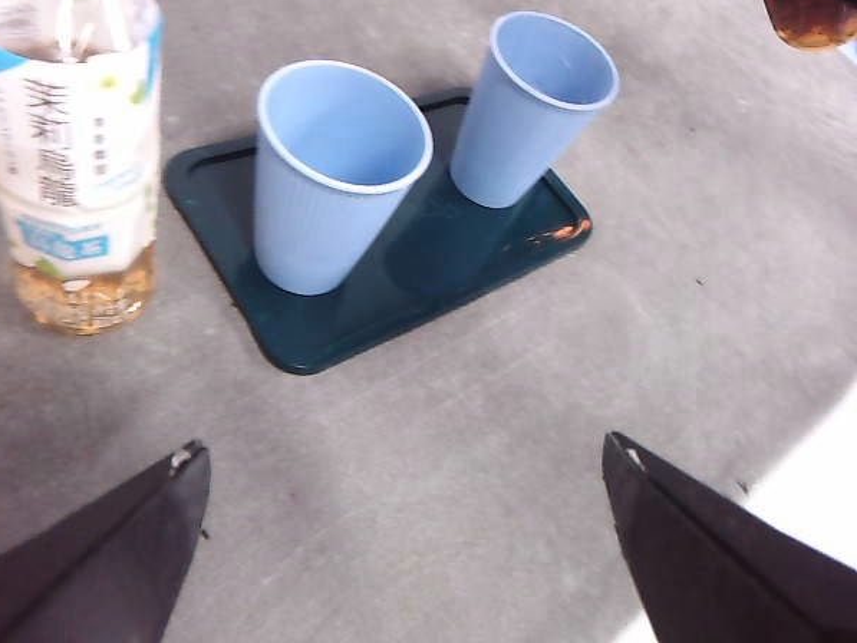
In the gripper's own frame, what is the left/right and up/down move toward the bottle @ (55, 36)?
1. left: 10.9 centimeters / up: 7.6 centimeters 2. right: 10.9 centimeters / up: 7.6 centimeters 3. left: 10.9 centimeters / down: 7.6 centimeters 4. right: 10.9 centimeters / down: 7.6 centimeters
1
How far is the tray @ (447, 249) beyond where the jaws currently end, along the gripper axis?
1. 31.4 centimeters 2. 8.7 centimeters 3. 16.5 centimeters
1
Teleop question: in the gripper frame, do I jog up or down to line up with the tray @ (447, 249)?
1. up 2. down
2
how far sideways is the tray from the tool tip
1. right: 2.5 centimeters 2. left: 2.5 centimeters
1
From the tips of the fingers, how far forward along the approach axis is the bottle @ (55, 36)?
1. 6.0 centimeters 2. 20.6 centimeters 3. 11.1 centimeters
3
